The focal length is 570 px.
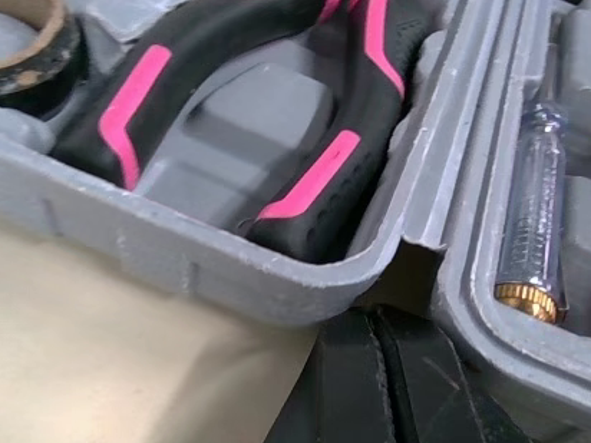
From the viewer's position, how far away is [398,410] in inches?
2.61

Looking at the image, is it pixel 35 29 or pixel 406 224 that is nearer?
pixel 406 224

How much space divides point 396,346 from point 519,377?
18 millimetres

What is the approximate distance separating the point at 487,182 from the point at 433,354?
0.135 ft

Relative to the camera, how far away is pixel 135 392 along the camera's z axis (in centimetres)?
8.6

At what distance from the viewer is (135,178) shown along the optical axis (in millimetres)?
98

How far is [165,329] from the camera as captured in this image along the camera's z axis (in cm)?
9.3

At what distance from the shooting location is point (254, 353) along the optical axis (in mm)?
93

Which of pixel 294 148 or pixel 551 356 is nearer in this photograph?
pixel 551 356

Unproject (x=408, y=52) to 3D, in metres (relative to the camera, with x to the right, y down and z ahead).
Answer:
(0.027, -0.039, 0.134)

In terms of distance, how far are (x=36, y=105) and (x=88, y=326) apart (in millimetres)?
42

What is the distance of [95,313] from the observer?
0.09 metres

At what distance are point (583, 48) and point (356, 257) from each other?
0.372 ft

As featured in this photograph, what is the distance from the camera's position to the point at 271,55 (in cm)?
13.6

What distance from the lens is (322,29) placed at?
5.82 inches

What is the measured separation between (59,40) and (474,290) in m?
0.09

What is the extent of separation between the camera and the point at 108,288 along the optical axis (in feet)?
0.32

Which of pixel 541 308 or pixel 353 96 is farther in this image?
pixel 353 96

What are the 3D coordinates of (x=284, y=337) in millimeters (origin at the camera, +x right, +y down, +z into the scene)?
(-2, 20, 96)

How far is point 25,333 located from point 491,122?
97 millimetres

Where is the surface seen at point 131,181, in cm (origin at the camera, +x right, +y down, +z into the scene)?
(-2.8, -0.7, 9.7)
